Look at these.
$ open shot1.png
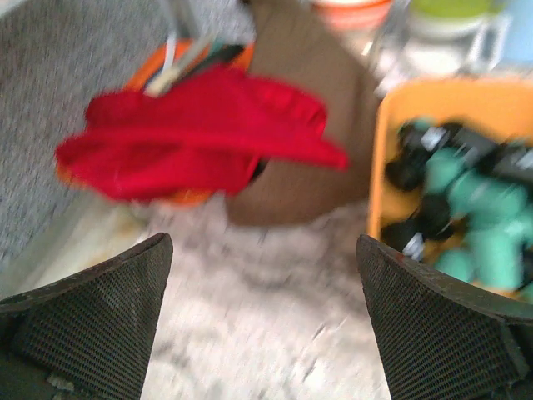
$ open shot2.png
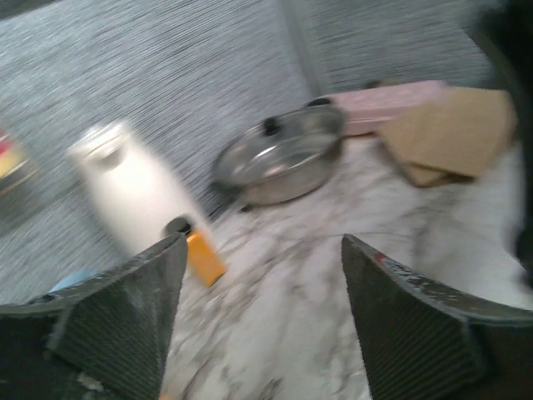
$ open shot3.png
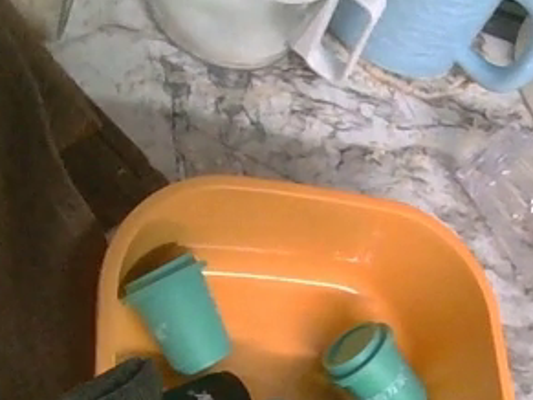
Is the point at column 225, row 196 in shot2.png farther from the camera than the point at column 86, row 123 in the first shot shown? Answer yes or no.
yes

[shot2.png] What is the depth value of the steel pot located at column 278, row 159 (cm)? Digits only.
69.0

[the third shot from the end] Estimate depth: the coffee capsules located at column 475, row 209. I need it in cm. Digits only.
24.9

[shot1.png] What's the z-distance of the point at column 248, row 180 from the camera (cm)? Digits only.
29.8

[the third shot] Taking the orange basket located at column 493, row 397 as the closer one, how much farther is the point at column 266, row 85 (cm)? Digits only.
10.5

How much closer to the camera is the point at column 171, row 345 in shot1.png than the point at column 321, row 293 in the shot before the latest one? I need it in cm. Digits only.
12.9

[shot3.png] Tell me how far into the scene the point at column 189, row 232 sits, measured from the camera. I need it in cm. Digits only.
29.4

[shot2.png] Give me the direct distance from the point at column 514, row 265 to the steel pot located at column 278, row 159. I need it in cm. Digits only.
45.6

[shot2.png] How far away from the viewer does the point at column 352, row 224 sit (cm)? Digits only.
46.7

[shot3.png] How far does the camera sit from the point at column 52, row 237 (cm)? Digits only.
25.4

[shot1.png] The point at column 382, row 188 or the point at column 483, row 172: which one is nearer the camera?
point at column 483, row 172

